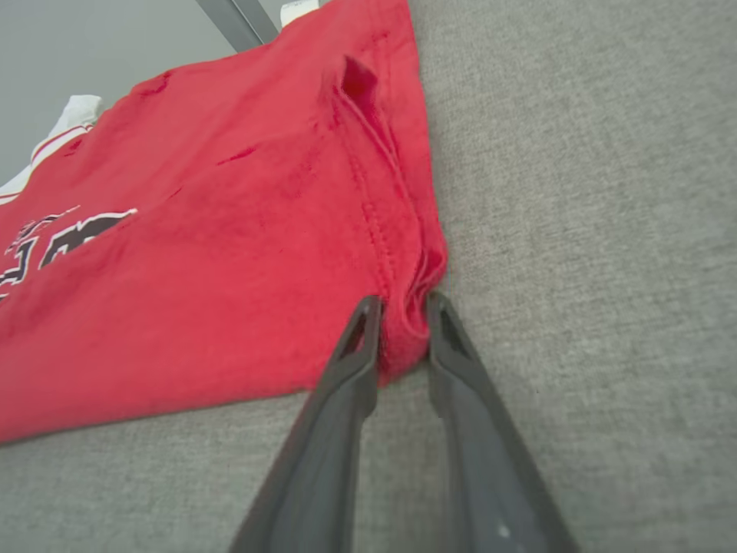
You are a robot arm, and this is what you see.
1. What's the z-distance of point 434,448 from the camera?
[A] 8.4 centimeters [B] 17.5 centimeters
A
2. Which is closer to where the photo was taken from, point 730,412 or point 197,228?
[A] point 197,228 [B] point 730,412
B
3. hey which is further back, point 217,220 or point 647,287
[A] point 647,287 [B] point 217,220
B
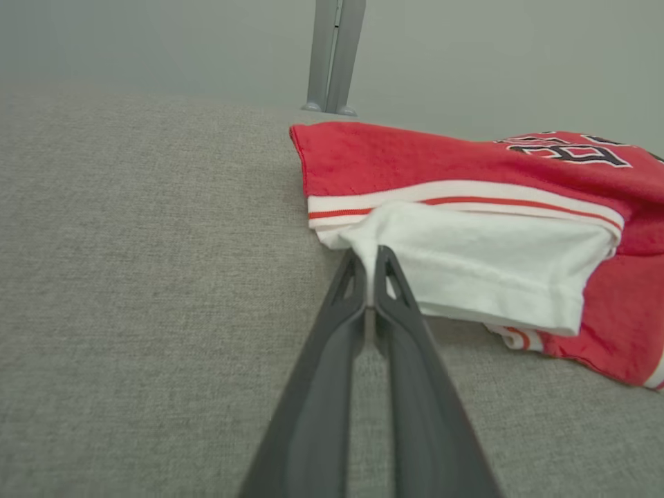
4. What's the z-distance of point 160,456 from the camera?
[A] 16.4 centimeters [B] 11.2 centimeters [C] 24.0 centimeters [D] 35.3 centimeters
B
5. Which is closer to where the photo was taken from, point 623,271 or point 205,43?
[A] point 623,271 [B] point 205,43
A
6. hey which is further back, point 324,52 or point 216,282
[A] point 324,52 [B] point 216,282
A
